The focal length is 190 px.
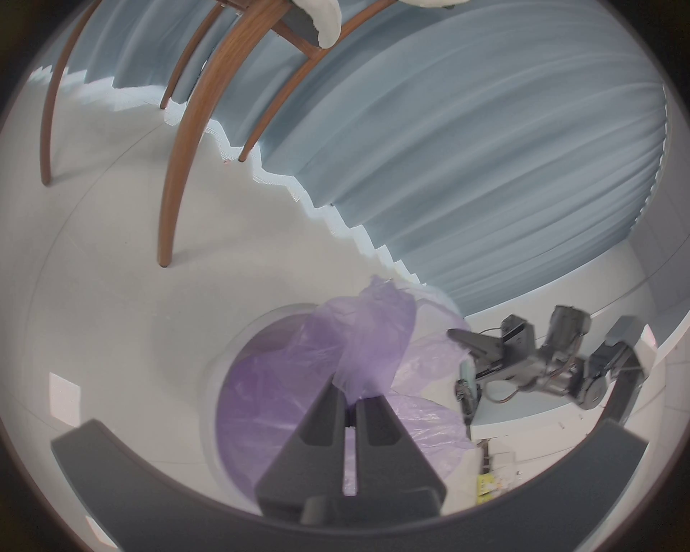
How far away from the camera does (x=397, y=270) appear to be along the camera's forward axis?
111.7 centimetres

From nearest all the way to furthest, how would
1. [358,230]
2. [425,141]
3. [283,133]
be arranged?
1. [283,133]
2. [425,141]
3. [358,230]

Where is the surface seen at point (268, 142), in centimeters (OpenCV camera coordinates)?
(-25.1, -44.1, 50.2)

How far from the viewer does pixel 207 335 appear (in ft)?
0.94

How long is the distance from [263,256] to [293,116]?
418 millimetres

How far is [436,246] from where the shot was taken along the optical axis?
981mm

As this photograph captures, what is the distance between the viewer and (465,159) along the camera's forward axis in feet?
1.60

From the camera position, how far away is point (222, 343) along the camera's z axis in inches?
11.96

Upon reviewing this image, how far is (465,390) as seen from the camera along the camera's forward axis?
1.24 metres

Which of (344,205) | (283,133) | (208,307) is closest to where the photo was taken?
(208,307)

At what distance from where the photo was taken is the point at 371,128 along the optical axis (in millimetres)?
465

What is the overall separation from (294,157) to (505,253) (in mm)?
1366

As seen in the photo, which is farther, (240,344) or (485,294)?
(485,294)

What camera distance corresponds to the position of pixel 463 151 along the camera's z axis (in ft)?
1.55

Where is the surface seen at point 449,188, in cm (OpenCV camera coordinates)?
(43.2, -36.4, 66.4)

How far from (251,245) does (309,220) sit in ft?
0.93

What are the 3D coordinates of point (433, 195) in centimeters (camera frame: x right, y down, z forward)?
(37.4, -34.4, 70.4)

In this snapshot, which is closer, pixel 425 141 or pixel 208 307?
pixel 208 307

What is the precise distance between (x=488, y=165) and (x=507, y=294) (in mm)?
1888

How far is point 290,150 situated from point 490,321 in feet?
9.03

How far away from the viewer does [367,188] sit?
26.45 inches

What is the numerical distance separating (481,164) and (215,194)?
91.7 cm

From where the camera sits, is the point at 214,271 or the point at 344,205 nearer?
the point at 214,271
